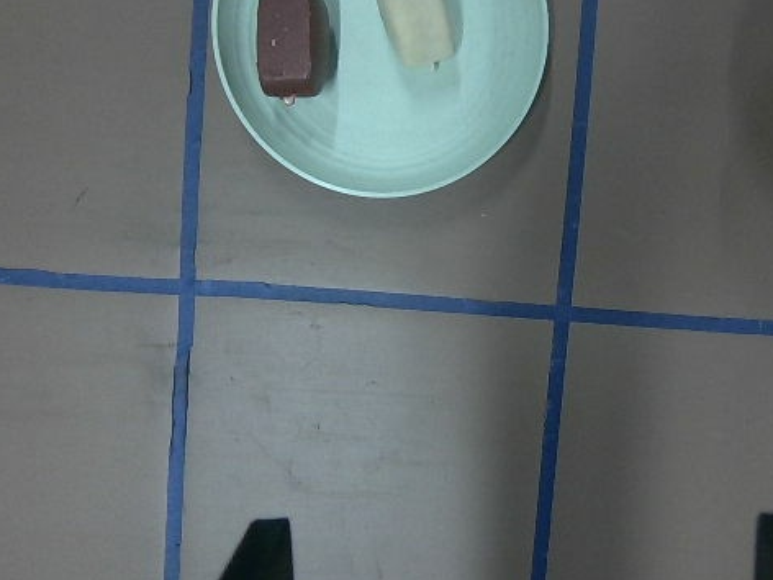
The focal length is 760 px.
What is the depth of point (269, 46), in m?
0.43
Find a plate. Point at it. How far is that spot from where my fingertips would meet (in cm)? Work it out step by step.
Where the fingertips would meet: at (518, 533), depth ≈ 16.0 cm
Plate: at (374, 143), depth ≈ 47.6 cm
Forward = object depth - fingertip depth = 47.6 - 16.0 = 31.6 cm
Right of the fingertips ≈ -6.7 cm
Down from the fingertips ≈ -13.0 cm
Total distance = sqrt(forward^2 + right^2 + down^2) = sqrt(31.6^2 + (-6.7)^2 + (-13.0)^2) = 34.8 cm
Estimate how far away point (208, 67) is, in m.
0.47
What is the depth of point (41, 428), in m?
0.49
